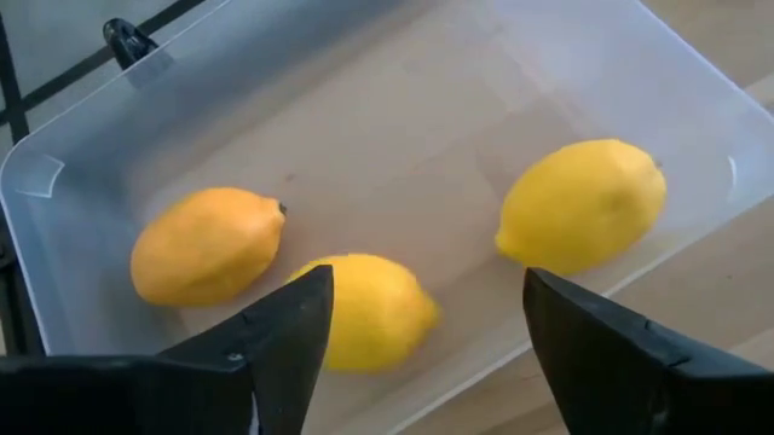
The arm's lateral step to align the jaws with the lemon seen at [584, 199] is 0.061 meters right.
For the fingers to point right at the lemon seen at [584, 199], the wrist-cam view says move up.
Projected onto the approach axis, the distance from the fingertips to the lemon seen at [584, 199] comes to 0.041 meters.
